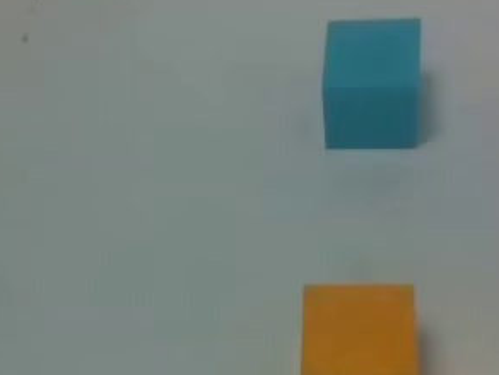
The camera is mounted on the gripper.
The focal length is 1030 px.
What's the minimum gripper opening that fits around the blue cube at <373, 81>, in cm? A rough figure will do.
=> 4
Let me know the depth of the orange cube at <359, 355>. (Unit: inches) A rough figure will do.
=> 14
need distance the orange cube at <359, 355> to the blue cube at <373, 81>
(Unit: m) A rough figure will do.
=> 0.13
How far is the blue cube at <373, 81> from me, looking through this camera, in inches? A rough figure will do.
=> 17
